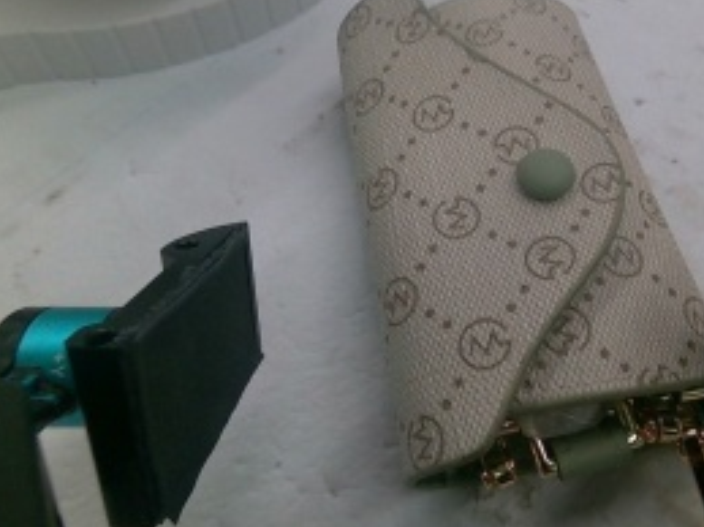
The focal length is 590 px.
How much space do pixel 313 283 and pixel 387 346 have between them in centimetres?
3.3

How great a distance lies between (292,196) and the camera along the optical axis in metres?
0.145

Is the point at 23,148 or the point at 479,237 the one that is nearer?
the point at 479,237

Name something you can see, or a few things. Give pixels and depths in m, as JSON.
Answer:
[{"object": "beige patterned key pouch", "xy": [496, 251], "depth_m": 0.098}]

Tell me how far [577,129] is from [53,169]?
0.126m

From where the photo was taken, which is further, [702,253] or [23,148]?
[23,148]

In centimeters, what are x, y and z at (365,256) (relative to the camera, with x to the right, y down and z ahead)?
(0.4, -0.2, 13.4)

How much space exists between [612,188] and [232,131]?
99mm

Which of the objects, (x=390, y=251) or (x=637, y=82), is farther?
(x=637, y=82)

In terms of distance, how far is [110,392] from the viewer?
0.225 ft

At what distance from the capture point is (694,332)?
0.306 ft

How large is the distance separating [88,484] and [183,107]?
95 mm

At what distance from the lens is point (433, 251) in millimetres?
102

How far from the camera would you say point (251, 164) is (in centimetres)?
15.1

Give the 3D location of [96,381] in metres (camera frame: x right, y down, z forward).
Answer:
(-0.027, 0.013, 0.068)

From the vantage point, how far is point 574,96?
0.120 m

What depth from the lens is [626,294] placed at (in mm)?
95

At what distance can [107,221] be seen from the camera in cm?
14.6
